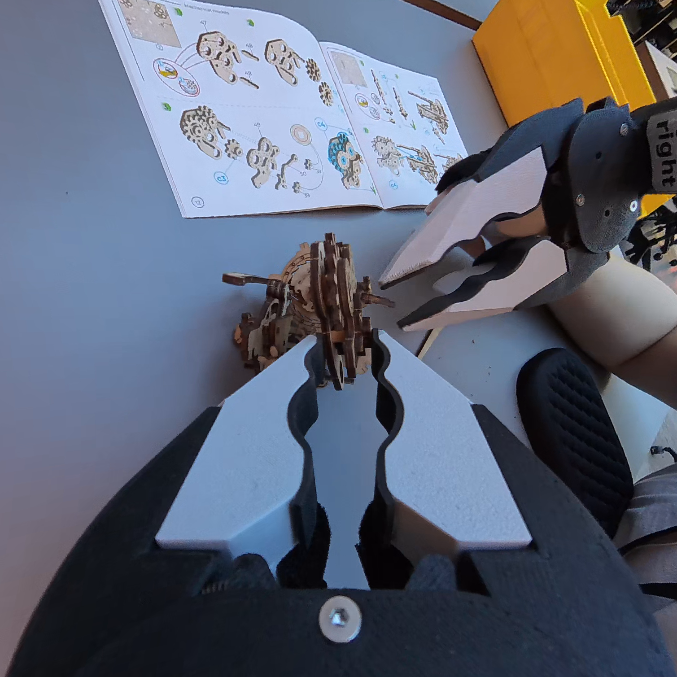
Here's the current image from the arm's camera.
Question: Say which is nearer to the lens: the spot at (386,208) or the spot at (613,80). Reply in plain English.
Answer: For the spot at (386,208) versus the spot at (613,80), closer to the camera is the spot at (386,208).

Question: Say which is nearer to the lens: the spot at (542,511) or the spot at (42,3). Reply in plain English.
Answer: For the spot at (542,511) versus the spot at (42,3), closer to the camera is the spot at (542,511).

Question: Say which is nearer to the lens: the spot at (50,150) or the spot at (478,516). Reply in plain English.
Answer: For the spot at (50,150) versus the spot at (478,516), closer to the camera is the spot at (478,516).

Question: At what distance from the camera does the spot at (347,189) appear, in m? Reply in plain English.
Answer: Seen from the camera, the spot at (347,189) lies at a depth of 0.269 m.

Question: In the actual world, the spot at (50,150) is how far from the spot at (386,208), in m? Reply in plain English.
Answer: The straight-line distance between the spot at (50,150) and the spot at (386,208) is 0.205 m.

